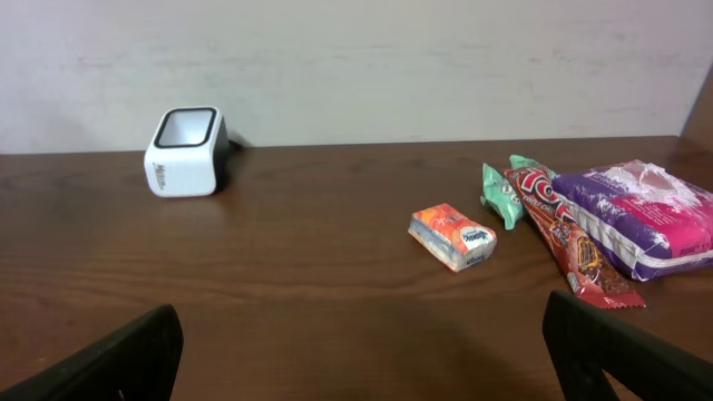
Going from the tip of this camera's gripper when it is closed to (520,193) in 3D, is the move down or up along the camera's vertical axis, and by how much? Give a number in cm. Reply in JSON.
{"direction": "up", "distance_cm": 4.1}

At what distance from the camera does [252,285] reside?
33.9 cm

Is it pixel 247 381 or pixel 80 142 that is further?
pixel 80 142

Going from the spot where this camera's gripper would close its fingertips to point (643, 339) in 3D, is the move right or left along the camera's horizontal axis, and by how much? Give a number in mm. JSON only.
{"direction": "right", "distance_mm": 55}

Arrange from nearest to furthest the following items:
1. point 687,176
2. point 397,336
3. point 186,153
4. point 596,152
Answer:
1. point 397,336
2. point 186,153
3. point 687,176
4. point 596,152

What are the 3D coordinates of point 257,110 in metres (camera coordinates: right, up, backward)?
(-0.155, 0.144, -0.589)

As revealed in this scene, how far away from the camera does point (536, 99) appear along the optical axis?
583 millimetres

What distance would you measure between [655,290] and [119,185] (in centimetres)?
64.5

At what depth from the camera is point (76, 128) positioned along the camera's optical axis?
1.979 feet

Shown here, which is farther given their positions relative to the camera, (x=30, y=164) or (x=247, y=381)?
(x=30, y=164)

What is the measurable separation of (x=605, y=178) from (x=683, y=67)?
1.195 ft

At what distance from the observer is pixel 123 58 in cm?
54.6

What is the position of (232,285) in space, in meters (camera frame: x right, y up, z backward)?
(-0.114, -0.082, -0.339)

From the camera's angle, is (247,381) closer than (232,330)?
Yes

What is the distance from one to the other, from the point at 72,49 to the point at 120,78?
0.239ft

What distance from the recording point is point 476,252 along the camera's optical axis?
0.342m

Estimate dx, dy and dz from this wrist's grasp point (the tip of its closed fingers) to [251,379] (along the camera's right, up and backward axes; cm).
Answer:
(-7.3, -9.5, -16.4)

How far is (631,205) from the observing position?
1.090ft

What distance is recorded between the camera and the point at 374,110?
1.936 feet

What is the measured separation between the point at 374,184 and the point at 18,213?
1.518ft

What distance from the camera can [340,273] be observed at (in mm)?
350

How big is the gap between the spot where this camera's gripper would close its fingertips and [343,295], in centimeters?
23.7

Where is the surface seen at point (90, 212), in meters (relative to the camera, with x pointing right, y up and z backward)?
(-0.335, -0.017, -0.457)

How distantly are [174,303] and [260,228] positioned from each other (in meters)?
0.123

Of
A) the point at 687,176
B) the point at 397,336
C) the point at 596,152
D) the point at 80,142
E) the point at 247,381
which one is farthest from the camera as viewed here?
the point at 80,142

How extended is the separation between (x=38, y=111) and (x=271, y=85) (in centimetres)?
39.1

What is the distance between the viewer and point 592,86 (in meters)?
0.572
